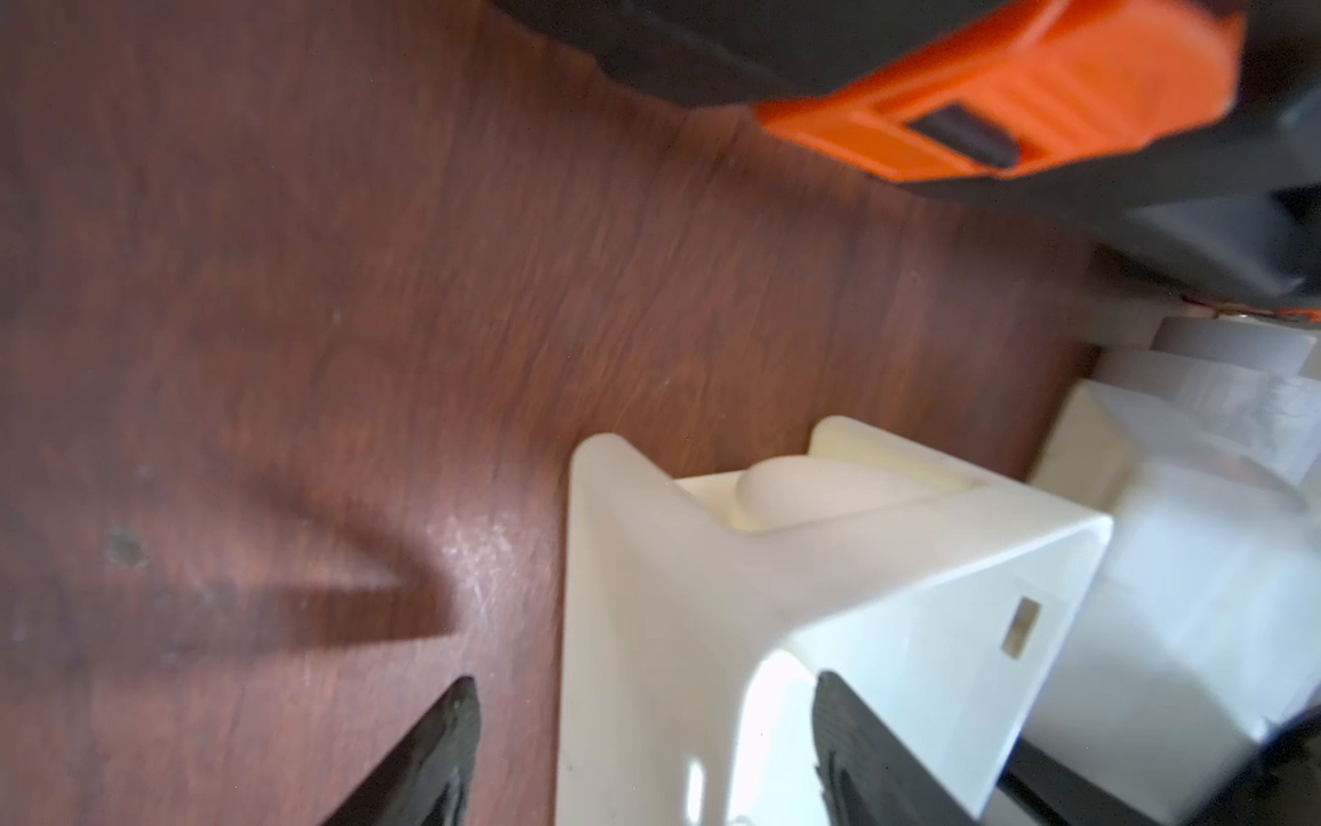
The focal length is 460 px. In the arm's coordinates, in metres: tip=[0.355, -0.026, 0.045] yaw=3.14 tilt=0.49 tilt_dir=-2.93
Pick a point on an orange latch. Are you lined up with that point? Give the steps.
Orange latch: at (1061, 81)
Where the gripper would land: (599, 592)
Error right in the image ≈ 0.034 m
Error up in the image ≈ 0.095 m
Image right, in the arm's axes = (cos(yaw), sin(yaw)) = (cos(3.14), sin(3.14)) = (-1.000, 0.002)
Image up, in the arm's axes = (-sin(yaw), cos(yaw)) = (-0.002, -1.000)
Move = error right × image right + error up × image up = 0.034 × (-1.000, 0.002) + 0.095 × (-0.002, -1.000) = (-0.034, -0.095) m
Target = tip + move = (0.355, -0.026) + (-0.034, -0.095) = (0.321, -0.121) m
Length of the move = √((-0.034)² + (-0.095)²) = 0.101 m
Lined up (within 0.02 m)? 0.101 ≥ 0.02, so no
